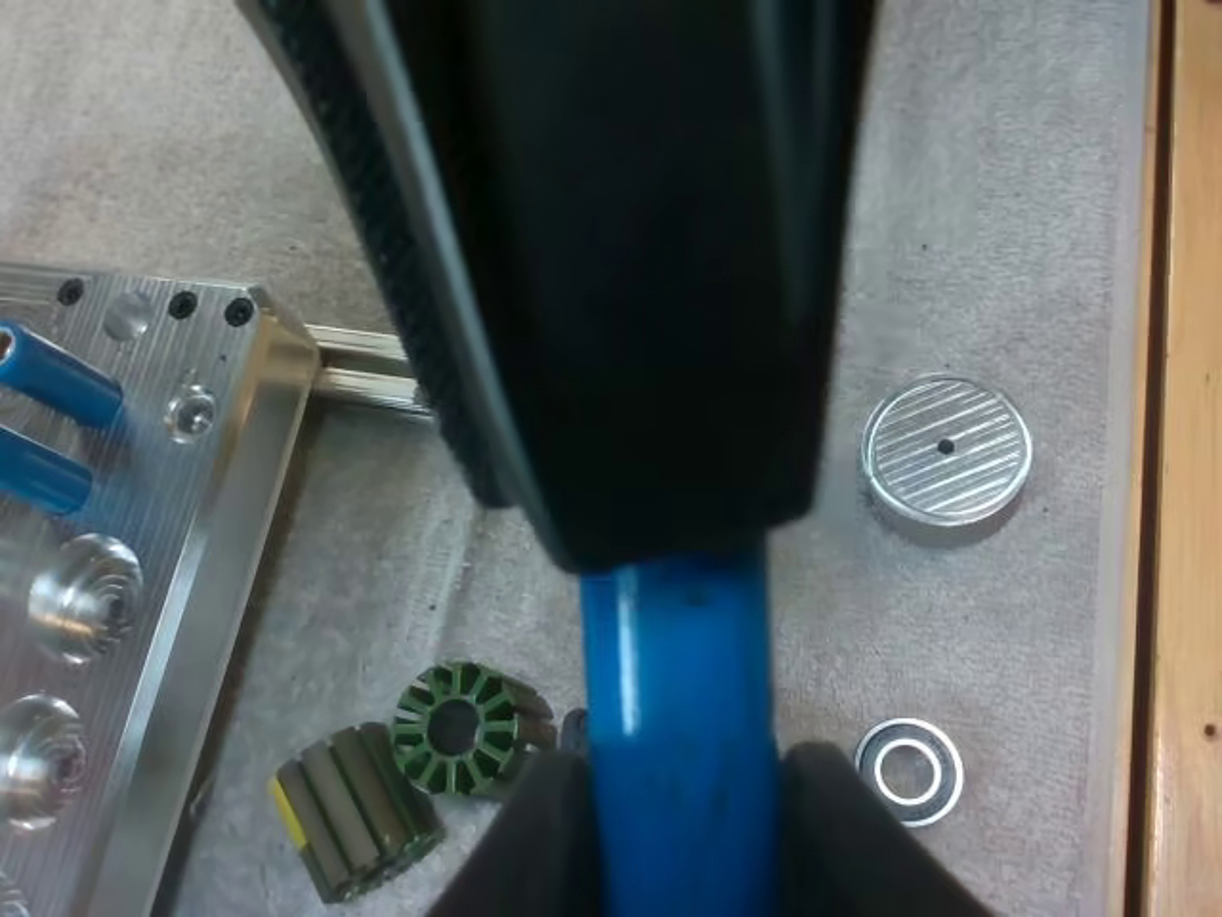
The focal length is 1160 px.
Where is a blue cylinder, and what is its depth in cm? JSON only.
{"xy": [41, 371], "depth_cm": 34.2}
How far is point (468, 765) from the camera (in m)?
0.33
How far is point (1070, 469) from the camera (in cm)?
35.5
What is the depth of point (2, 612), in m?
0.36
